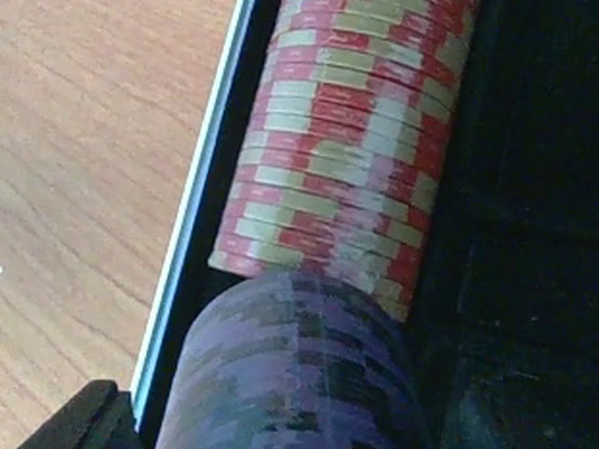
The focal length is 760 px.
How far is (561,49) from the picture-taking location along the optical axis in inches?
5.79

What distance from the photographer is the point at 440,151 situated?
14.5 cm

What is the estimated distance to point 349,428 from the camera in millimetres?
77

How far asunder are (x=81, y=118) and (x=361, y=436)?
179 millimetres

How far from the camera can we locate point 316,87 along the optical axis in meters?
0.14

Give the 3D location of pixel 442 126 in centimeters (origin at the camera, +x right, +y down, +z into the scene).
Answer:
(2.7, -1.9, 14.4)

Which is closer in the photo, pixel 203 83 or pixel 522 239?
pixel 522 239

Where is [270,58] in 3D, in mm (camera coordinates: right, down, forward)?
(-6, -33, 148)

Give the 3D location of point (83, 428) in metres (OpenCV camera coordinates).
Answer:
(-0.021, 0.020, 0.076)

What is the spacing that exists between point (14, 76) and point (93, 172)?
0.194 ft

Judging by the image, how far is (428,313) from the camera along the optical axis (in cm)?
14.8

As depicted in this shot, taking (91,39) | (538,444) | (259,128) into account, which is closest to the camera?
(538,444)

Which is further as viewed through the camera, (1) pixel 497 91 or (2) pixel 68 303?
(2) pixel 68 303

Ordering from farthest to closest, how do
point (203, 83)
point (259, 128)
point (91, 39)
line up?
point (91, 39) → point (203, 83) → point (259, 128)

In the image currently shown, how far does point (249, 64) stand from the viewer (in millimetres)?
158

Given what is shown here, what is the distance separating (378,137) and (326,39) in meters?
0.02

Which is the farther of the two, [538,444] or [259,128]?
[259,128]

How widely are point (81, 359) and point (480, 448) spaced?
0.15 metres

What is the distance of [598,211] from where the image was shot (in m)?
0.14

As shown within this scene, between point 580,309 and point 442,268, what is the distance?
2.6 centimetres

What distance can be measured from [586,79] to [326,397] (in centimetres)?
9.1

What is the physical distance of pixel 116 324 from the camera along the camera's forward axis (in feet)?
0.67

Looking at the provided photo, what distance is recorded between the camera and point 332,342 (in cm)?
9.6
